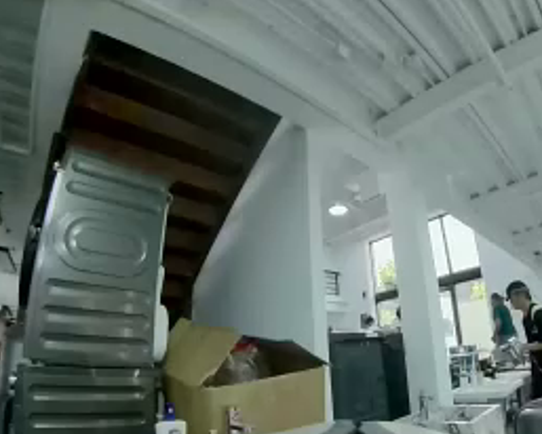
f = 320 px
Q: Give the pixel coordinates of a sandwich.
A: I don't see a sandwich.
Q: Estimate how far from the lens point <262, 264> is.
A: Approximately 7.1 feet.
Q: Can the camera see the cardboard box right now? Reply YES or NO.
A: YES
